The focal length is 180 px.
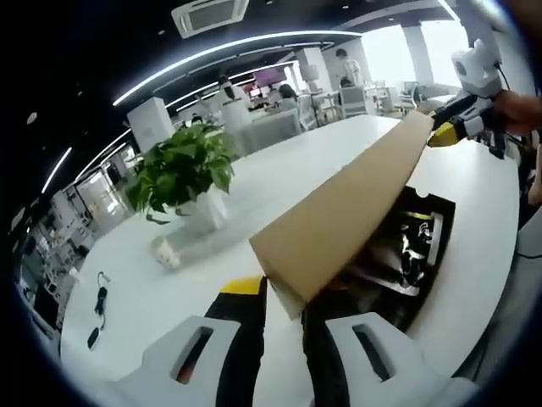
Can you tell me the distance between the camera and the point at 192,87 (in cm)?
482.2

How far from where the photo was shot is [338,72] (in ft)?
14.864

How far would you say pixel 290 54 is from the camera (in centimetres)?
499.9

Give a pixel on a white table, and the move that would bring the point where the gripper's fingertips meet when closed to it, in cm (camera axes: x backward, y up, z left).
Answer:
(279,178), offset (-53.3, 11.7, -0.7)

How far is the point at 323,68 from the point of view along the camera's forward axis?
4800 mm

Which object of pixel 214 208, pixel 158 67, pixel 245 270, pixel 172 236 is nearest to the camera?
pixel 245 270

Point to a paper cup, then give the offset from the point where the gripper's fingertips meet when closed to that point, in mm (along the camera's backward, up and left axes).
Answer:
[165, 252], offset (-261, -94, 293)

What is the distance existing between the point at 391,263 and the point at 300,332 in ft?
0.558

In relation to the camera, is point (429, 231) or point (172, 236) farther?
point (172, 236)

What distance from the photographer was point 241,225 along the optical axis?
490 millimetres

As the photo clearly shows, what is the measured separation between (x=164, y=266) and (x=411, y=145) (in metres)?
0.605

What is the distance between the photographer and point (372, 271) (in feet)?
0.675

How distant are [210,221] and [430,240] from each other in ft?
1.717

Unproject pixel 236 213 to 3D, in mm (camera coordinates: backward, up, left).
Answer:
(-553, -52, 132)

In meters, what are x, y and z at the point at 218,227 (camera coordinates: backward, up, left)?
(-0.513, -0.092, 0.179)

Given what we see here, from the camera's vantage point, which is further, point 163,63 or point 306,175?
point 163,63

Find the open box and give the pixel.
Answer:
(436,207)

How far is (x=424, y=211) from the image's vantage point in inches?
10.01

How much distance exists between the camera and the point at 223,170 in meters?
0.428

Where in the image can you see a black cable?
(99,297)

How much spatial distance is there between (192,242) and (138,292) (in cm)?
25.4

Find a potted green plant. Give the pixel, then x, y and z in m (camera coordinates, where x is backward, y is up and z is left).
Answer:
(182,174), at (-0.385, 0.054, 0.231)
